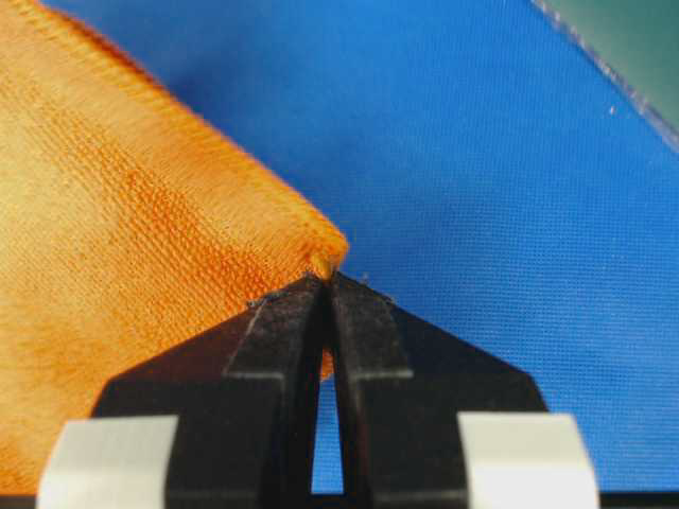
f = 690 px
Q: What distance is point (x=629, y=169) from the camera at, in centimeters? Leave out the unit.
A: 23.2
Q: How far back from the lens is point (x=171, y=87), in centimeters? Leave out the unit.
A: 25.2
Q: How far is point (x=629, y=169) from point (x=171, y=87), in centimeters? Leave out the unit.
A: 16.4
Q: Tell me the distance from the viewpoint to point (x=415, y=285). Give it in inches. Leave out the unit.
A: 8.9
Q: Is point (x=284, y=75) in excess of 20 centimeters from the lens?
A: yes
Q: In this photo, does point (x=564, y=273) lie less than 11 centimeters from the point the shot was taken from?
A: no
